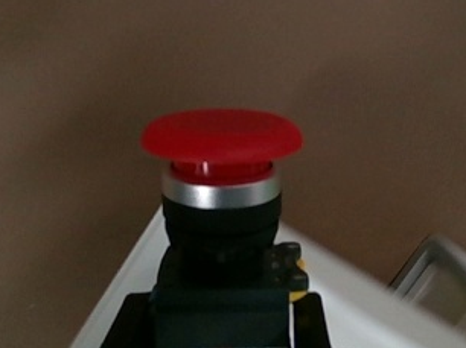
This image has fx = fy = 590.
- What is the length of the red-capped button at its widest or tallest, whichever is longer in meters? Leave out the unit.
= 0.037
